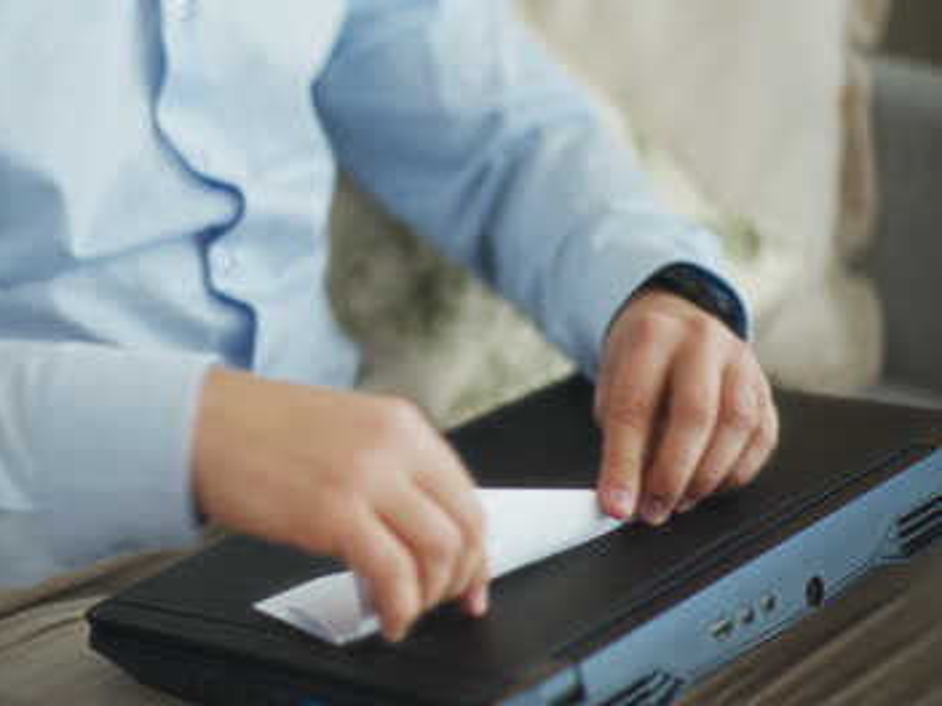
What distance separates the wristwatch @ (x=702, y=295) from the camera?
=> The wristwatch @ (x=702, y=295) is at a depth of 43.2 in.
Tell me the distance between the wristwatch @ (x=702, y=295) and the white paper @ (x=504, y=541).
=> A string stretched from the wristwatch @ (x=702, y=295) to the white paper @ (x=504, y=541) would measure 10.3 in.
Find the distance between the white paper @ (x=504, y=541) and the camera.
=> The range from the camera to the white paper @ (x=504, y=541) is 35.2 in.
